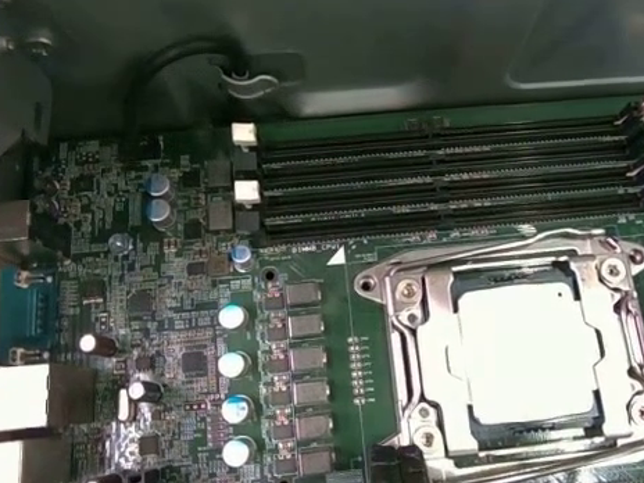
Question: What distance is the surface at (x=580, y=394) from the camera at? Measure in millimeters.
Answer: 164 millimeters.

Question: From the camera's point of view, is the surface at (x=532, y=397) more than 82 millimeters away?
Answer: Yes.

Question: does the camera sit more than 100 millimeters from the surface at (x=276, y=53)
Answer: Yes.

Question: Please tell me the depth of the surface at (x=566, y=440) as seen from the camera. Measure in millimeters.
Answer: 164 millimeters.

Question: How far is the surface at (x=22, y=124) from me, looking through this camera? Measure in millimeters.
Answer: 151 millimeters.

Question: If I'm looking through this camera, how far away is the surface at (x=529, y=34)? Measure in millimeters.
Answer: 168 millimeters.

Question: distance the surface at (x=580, y=394) and the surface at (x=342, y=100)
Measure in millimeters.
Answer: 128 millimeters.

